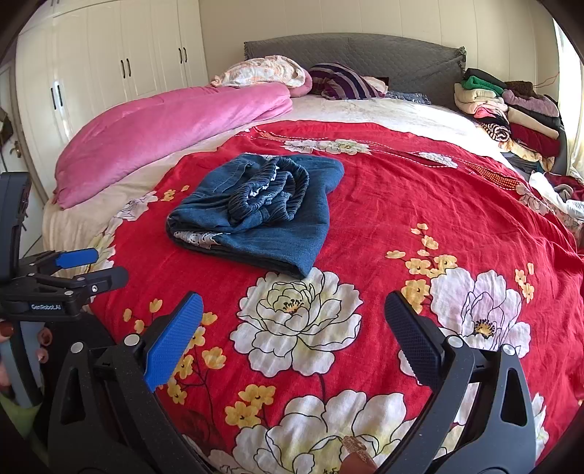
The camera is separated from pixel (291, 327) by 17.7 cm.
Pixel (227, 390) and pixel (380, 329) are 13.5 cm apart.
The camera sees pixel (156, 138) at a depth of 56.5 cm.
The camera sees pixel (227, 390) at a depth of 14.2 cm.
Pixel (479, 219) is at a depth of 25.8 cm.
